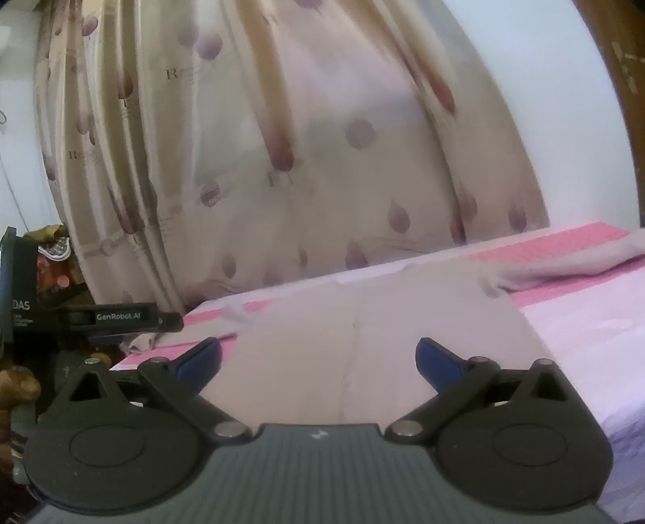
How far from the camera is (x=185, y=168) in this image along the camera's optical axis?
2.613 feet

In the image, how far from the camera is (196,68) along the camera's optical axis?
709 millimetres

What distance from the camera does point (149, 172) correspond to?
77.1 centimetres

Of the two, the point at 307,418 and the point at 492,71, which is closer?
the point at 307,418

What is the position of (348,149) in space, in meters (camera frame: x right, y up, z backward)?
(0.060, 0.298, -0.695)

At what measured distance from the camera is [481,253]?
614mm

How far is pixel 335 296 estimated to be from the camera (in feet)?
1.952

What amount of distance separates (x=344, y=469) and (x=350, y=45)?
82.4cm

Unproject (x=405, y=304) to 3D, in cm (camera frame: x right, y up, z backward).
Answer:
(12.8, -5.3, -46.2)

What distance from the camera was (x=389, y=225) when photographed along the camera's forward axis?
732 millimetres

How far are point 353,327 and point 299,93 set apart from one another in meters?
0.585

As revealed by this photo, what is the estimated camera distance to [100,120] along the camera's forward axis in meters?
0.771

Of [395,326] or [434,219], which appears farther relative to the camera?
[434,219]

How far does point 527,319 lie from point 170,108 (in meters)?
1.013

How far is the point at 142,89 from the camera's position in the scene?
0.695 m

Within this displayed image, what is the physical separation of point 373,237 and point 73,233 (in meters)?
1.151

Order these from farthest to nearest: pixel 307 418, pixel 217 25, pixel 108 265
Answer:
pixel 108 265 > pixel 217 25 > pixel 307 418

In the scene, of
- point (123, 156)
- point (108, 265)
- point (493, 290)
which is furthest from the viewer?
point (108, 265)

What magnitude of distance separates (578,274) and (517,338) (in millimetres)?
225

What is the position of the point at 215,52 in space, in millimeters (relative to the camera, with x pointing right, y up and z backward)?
(-325, 654, -685)

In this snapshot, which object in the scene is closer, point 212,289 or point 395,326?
point 395,326

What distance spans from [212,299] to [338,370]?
27.89 inches

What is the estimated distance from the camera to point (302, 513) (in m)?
0.035
